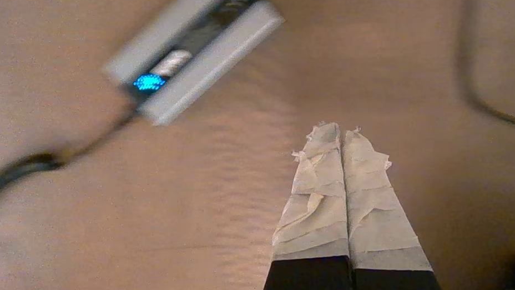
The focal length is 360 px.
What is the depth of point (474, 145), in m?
0.54
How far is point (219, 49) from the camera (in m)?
0.45
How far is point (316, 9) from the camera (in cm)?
49.7
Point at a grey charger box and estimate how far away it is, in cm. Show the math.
Pixel: (218, 20)
Opposite edges: (164, 9), (222, 75)
Apparent span = sqrt((222 - 164)^2 + (75 - 9)^2) = 88 px
Physical span: about 10.4 cm
Depth = focal length * physical span / apparent span = 360 * 10.4 / 88 = 42.5 cm
